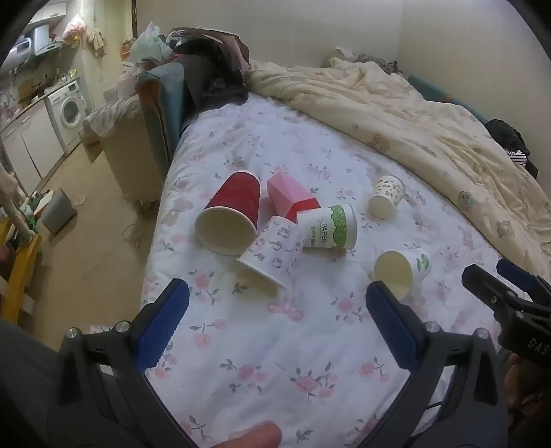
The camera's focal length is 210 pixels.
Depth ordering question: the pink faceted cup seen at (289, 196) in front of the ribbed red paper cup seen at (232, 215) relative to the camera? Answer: No.
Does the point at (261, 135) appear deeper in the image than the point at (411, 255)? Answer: Yes.
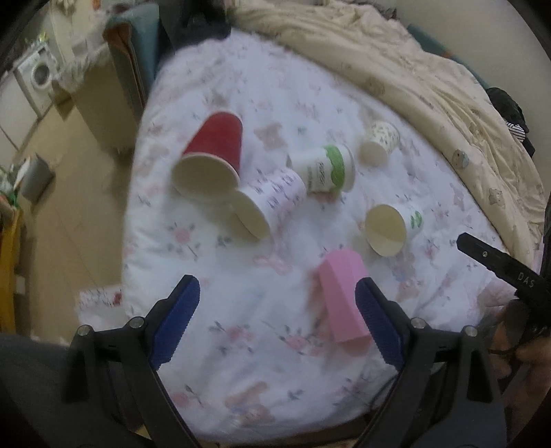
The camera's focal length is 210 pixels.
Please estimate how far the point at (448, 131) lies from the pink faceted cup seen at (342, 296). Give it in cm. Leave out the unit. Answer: 48.5
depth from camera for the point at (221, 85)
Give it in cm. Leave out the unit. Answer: 37.9
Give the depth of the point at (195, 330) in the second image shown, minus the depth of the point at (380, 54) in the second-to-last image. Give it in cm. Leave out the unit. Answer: -95.7
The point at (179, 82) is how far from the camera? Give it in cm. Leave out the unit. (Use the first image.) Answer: 43.6
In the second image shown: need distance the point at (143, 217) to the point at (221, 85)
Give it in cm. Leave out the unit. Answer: 32.8
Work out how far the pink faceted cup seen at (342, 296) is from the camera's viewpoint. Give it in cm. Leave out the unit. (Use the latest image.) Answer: 20.3
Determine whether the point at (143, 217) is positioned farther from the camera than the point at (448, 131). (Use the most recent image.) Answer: No.
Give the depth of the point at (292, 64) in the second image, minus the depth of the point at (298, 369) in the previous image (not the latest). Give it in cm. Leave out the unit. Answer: 26.6
